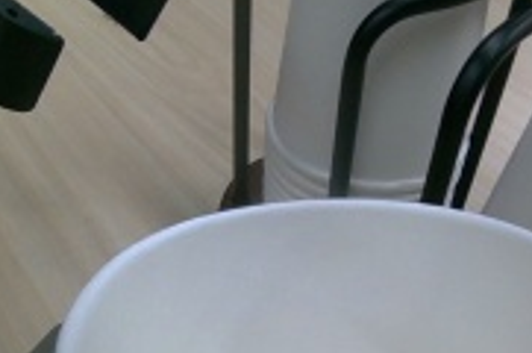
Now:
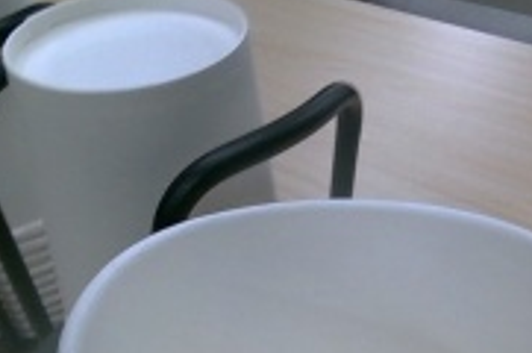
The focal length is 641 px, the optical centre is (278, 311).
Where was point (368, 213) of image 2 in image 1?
moved
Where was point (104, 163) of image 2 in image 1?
out of view
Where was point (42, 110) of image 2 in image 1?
out of view
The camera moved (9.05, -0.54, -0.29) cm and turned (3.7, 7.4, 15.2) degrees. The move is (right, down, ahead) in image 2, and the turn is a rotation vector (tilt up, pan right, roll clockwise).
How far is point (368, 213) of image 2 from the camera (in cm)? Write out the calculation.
Match in image 1: it moved, so can't triangulate
Depth by eye ≈ 9.3 cm
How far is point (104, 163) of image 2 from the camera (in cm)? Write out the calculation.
Match in image 1: out of view, so can't triangulate
Depth by eye ≈ 13.3 cm
